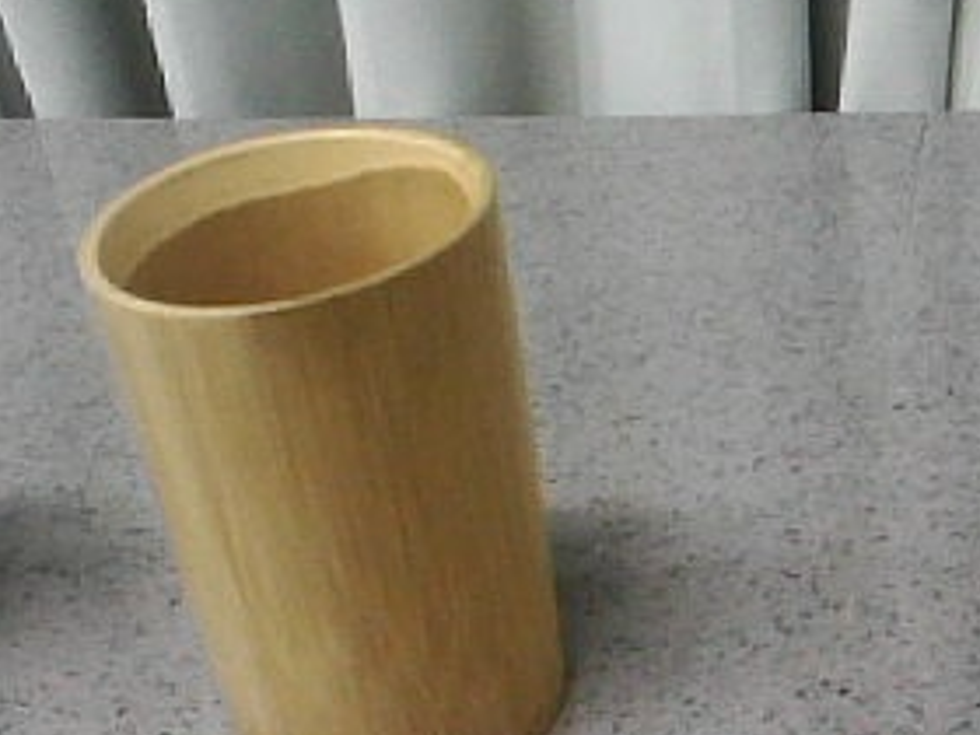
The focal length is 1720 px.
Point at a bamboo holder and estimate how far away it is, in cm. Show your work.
Pixel: (267, 257)
Endpoints: (162, 501), (535, 441)
Span in pixels = sqrt((535 - 162)^2 + (501 - 441)^2) = 378 px
Physical span: about 7.6 cm
Distance = focal length * physical span / span in pixels = 1720 * 7.6 / 378 = 34.6 cm
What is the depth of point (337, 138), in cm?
36.8
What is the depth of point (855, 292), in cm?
55.4
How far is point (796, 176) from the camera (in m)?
0.626
